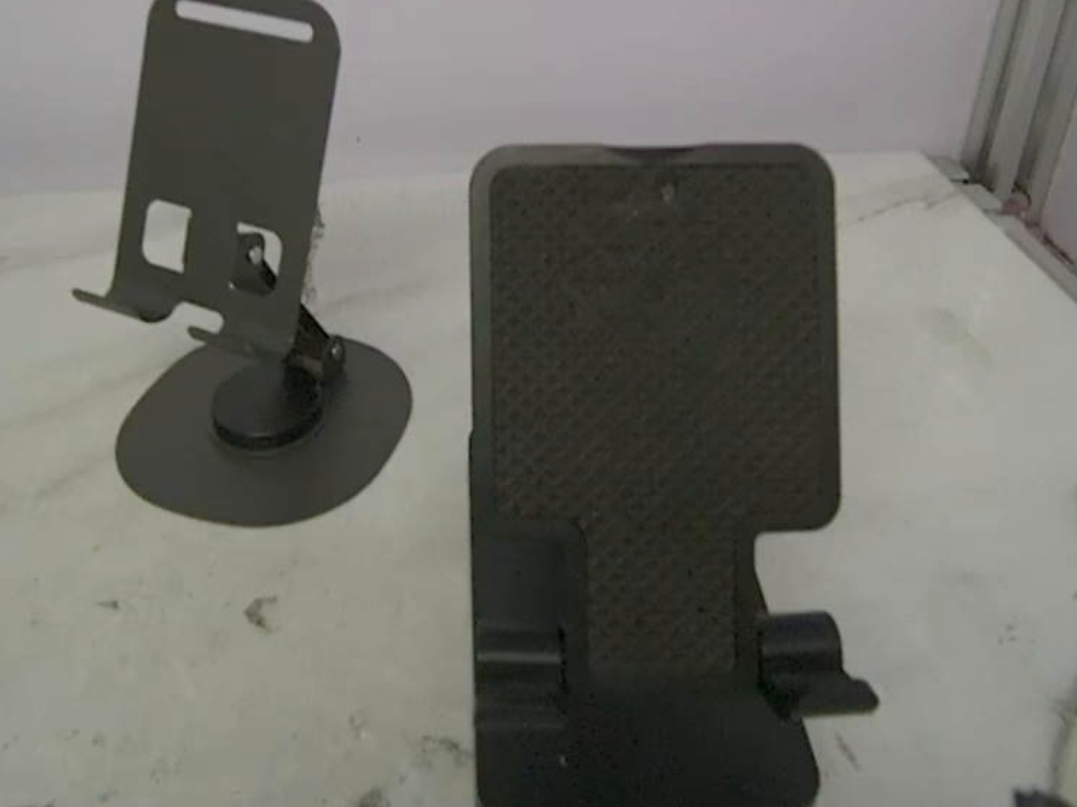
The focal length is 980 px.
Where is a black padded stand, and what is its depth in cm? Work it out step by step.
Location: (653, 264)
Endpoints: (471, 496), (840, 487)
Size in the image = √((840 - 471)² + (496 - 487)²) = 369 px
Physical size ≈ 6.8 cm
Depth = focal length · physical size / size in the image = 980 · 6.8 / 369 = 18.1 cm
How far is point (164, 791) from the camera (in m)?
0.202
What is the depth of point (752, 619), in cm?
18.1
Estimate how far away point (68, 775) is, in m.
0.205
